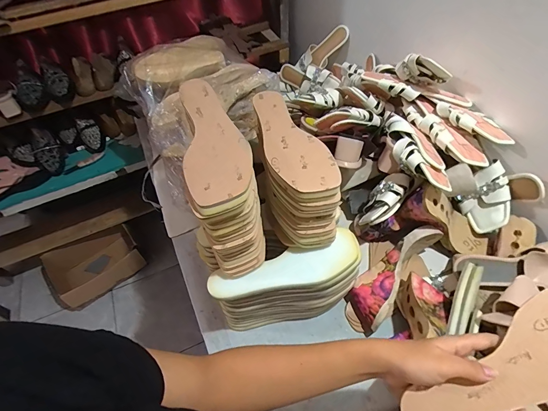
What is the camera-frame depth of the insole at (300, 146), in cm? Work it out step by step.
Opposite edges: (255, 95), (339, 187)
Physical size across the view ≈ 18.7 cm
Size in pixels = √((339 - 255)² + (187 - 95)²) = 125 px
Focal length ≈ 320 px
Depth = focal length × physical size / size in pixels = 320 × 18.7 / 125 = 47.9 cm
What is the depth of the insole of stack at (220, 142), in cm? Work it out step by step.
Opposite edges: (198, 78), (206, 206)
Physical size across the view ≈ 17.2 cm
Size in pixels = √((206 - 198)² + (206 - 78)²) = 128 px
Depth = focal length × physical size / size in pixels = 320 × 17.2 / 128 = 43.0 cm
